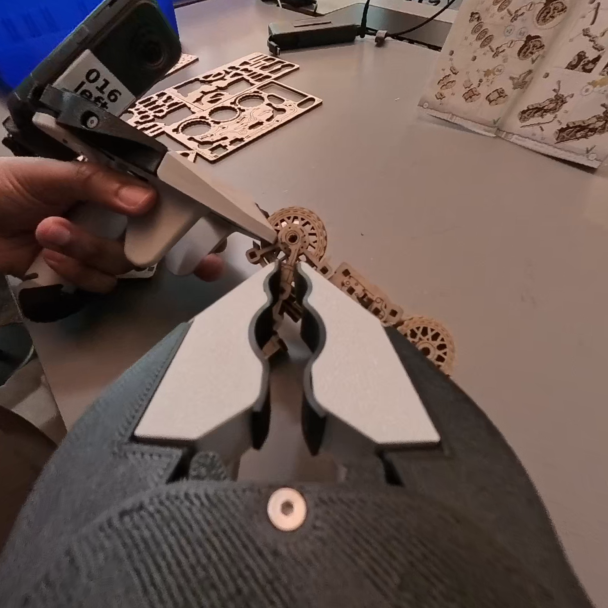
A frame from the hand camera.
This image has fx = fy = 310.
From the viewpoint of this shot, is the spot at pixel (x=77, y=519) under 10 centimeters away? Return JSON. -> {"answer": true}
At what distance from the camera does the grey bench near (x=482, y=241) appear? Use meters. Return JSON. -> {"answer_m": 0.240}
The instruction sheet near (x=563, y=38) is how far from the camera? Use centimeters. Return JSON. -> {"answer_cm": 26.8}
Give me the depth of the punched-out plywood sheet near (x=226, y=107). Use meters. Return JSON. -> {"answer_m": 0.363}
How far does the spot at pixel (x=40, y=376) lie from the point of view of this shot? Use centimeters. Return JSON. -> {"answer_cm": 28.2}
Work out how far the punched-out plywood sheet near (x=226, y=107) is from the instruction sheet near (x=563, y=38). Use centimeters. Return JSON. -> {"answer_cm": 32.7}
